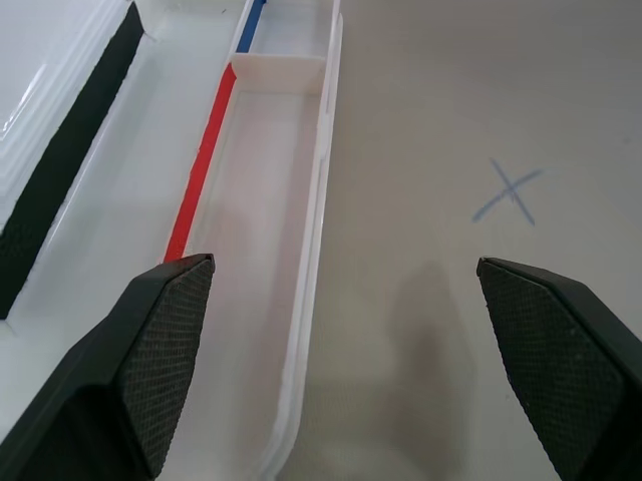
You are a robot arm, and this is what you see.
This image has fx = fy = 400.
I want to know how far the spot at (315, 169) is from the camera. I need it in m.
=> 0.118 meters
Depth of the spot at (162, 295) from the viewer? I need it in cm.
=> 7.0 centimeters
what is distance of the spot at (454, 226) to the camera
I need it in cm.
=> 13.9 centimeters
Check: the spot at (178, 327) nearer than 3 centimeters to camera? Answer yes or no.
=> no
